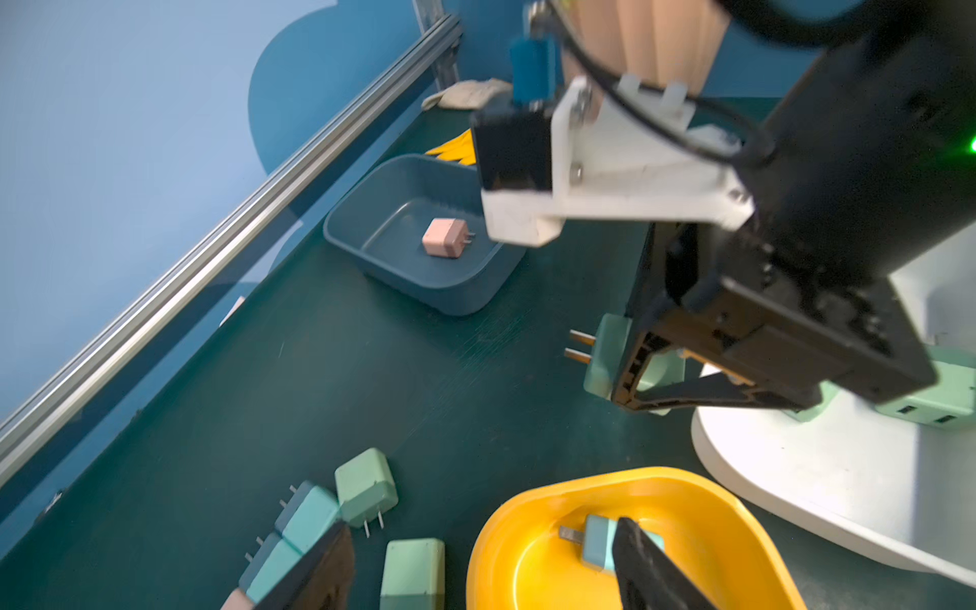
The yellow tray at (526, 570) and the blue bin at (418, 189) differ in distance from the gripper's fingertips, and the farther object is the blue bin.
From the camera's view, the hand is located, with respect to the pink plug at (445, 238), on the right.
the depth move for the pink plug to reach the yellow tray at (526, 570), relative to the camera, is closer
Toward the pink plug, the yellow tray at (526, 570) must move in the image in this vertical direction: up.
